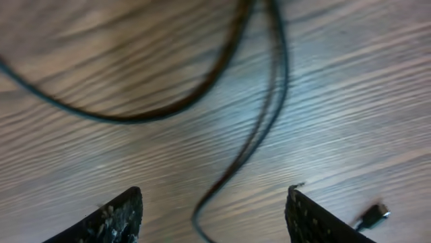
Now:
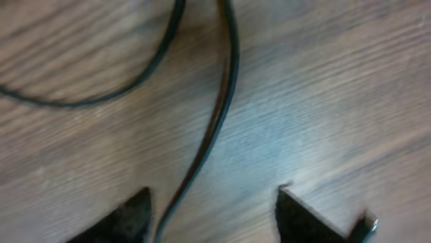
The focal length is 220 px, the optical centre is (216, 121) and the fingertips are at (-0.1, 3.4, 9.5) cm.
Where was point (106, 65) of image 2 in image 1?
[162, 88]
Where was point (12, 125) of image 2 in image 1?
[79, 132]
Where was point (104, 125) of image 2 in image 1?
[157, 134]
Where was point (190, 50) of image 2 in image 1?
[242, 75]
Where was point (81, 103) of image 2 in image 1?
[137, 118]
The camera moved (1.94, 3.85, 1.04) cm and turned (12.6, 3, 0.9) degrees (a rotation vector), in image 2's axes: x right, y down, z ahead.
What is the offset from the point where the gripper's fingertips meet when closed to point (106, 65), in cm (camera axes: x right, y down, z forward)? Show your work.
Match in image 1: (162, 88)
Lens distortion: small
With the camera's turn undone = (162, 88) rotated by (-12.6, -3, -0.9) degrees = (150, 137)
Shift in y = 137 - 65 = 72 px
Pixels from centre = 137 - 121 = 16 px
Depth = (focal length * move down - pixels from centre * move ahead) / shift = (220 * 3.85 - 16 * 1.04) / 72 = (847 - 16.64) / 72 = 830.36 / 72 = 11.5 cm
Right of the camera = (x - centre x) * depth / focal length = (106 - 216) * 11.5 / 220 = -5.8 cm
Down from the camera = (y - centre y) * depth / focal length = (65 - 121) * 11.5 / 220 = -2.9 cm
Offset = (right, down, depth) - fingertips = (-5.8, -2.9, 11.5) - (-0.1, 3.4, 9.5) = (-5.7, -6.3, 2.0) cm
Between the fingers? no
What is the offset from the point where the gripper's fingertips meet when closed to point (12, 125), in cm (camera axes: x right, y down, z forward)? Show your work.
Match in image 1: (79, 132)
Lens distortion: small
With the camera's turn undone = (79, 132) rotated by (-12.6, -3, -0.9) degrees = (57, 186)
Shift in y = 186 - 125 = 61 px
Pixels from centre = 186 - 121 = 65 px
Depth = (focal length * move down - pixels from centre * move ahead) / shift = (220 * 3.85 - 65 * 1.04) / 61 = (847 - 67.6) / 61 = 779.4 / 61 = 12.8 cm
Right of the camera = (x - centre x) * depth / focal length = (12 - 216) * 12.8 / 220 = -11.9 cm
Down from the camera = (y - centre y) * depth / focal length = (125 - 121) * 12.8 / 220 = 0.2 cm
Offset = (right, down, depth) - fingertips = (-11.9, 0.2, 12.8) - (-0.1, 3.4, 9.5) = (-11.8, -3.2, 3.3) cm
Between the fingers? no
